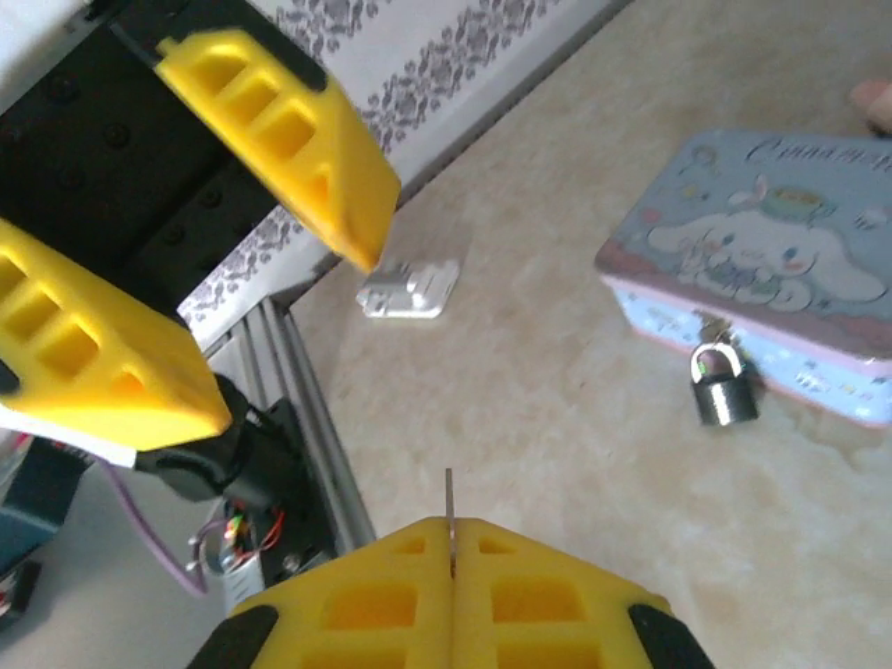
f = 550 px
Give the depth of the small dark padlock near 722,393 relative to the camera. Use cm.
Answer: 31.5
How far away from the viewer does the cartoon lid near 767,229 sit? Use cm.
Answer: 30.1
